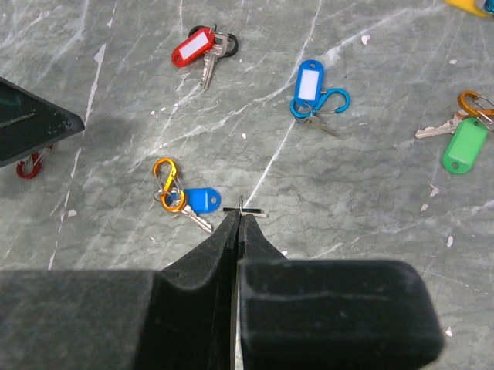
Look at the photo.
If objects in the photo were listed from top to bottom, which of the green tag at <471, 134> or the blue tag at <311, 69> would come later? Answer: the green tag
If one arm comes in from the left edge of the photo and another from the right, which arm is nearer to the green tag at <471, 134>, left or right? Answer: right
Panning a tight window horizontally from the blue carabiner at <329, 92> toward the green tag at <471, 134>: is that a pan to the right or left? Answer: right
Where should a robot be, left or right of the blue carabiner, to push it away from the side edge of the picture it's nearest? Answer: right
